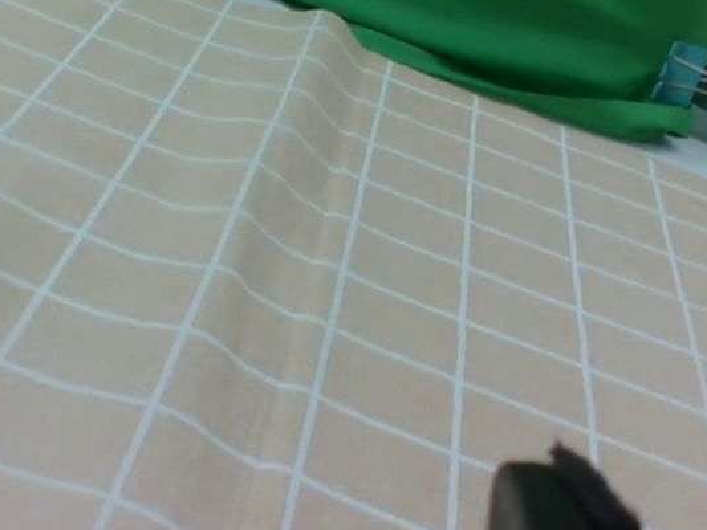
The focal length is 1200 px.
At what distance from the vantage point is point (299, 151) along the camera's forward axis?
47.0 centimetres

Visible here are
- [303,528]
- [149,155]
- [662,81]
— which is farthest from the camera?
[662,81]

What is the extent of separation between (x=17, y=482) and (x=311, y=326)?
120mm

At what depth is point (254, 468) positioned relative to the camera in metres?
0.32

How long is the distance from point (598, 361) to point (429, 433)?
0.278 ft

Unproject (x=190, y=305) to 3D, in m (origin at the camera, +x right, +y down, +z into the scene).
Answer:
(-0.051, 0.013, 0.371)

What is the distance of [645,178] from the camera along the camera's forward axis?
1.779 ft

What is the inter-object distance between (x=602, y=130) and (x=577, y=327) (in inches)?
6.81

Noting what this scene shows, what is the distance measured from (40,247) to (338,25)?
251mm

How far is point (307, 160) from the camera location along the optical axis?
468mm

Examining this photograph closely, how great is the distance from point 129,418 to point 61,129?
0.16 m

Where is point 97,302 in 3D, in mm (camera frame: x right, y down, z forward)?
(-78, 12, 360)

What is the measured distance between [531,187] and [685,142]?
0.418 ft

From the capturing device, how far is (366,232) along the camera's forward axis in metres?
0.44

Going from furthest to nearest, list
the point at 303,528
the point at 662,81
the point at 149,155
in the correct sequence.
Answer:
the point at 662,81, the point at 149,155, the point at 303,528

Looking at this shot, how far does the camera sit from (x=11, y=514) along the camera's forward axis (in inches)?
11.16

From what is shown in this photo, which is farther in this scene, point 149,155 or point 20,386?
point 149,155

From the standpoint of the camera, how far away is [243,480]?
1.045 ft

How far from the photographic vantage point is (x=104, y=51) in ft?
1.64

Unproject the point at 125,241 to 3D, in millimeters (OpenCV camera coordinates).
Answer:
(-75, -8, 391)

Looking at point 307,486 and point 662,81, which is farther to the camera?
point 662,81

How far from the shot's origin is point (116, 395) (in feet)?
1.08

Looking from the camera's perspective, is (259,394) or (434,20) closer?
(259,394)
